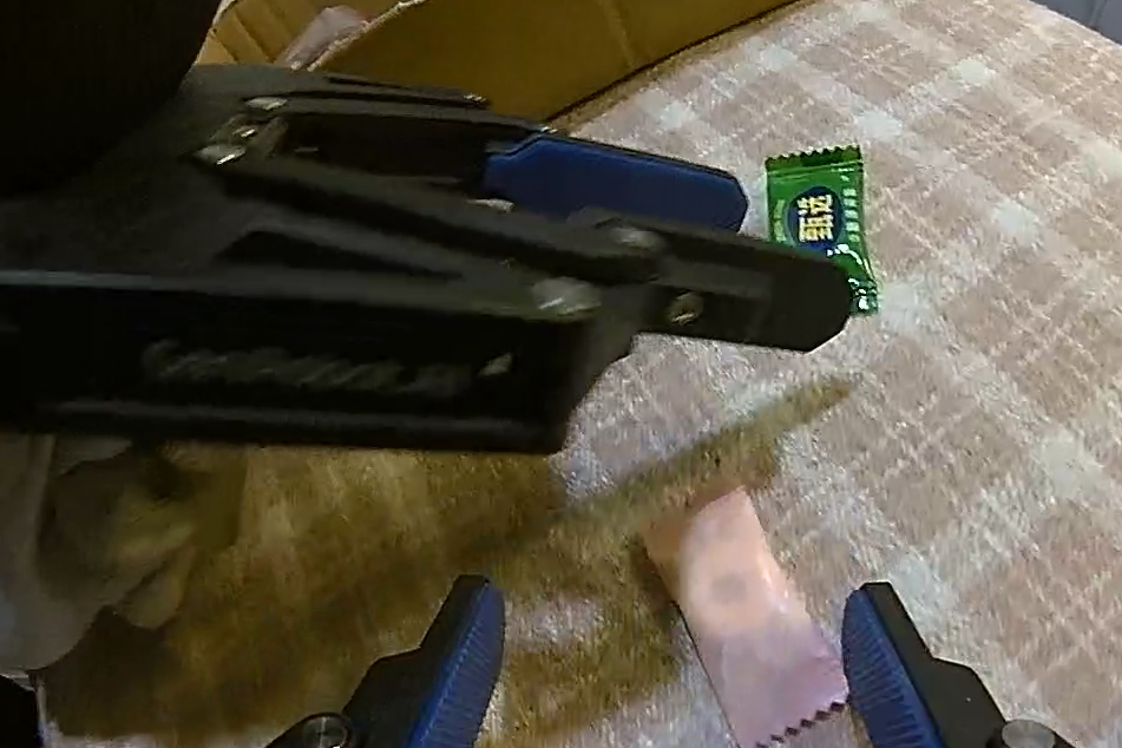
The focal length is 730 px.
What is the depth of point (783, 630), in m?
0.123
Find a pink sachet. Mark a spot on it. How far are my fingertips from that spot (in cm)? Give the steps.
Where the fingertips would meet: pixel (672, 610), depth ≈ 12.9 cm
Pink sachet: pixel (775, 668), depth ≈ 12.2 cm
Forward = object depth − fingertip depth = 12.2 − 12.9 = -0.7 cm
Right of the fingertips ≈ 1.8 cm
Down from the fingertips ≈ 0.9 cm
Distance = √(forward² + right² + down²) = √((-0.7)² + 1.8² + 0.9²) = 2.1 cm
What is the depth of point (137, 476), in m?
0.113
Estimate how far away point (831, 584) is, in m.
0.128
